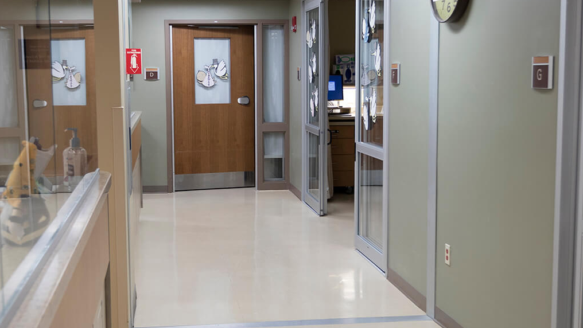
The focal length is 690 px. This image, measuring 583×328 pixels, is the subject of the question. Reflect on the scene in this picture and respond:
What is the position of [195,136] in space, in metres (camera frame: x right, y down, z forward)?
(-1.27, -0.36, 9.13)

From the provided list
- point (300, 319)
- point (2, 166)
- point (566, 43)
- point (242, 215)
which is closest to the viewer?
point (2, 166)

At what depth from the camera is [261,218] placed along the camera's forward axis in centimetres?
731

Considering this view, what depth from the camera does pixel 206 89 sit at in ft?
29.8

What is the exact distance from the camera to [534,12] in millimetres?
3086

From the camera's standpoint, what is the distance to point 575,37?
2.81 meters

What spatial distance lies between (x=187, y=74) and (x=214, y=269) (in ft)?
13.9

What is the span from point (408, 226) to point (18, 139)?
3531mm

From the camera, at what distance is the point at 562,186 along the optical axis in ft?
9.46

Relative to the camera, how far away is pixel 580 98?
2.81m

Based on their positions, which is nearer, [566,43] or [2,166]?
[2,166]

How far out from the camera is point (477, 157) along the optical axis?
366cm

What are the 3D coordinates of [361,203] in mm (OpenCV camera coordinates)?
(606, 339, 6030)

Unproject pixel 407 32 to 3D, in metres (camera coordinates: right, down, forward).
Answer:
(0.78, -0.88, 4.69)

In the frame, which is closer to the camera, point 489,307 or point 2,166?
point 2,166

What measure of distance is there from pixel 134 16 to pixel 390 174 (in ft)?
16.4

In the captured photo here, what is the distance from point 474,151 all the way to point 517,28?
28.6 inches

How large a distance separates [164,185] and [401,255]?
481 centimetres

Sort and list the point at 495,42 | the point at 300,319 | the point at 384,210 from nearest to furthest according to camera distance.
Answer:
the point at 495,42 < the point at 300,319 < the point at 384,210

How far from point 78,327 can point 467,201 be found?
8.23 ft

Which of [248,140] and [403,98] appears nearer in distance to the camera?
[403,98]

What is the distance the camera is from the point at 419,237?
4572 mm

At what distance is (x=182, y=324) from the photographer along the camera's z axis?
4.18 meters
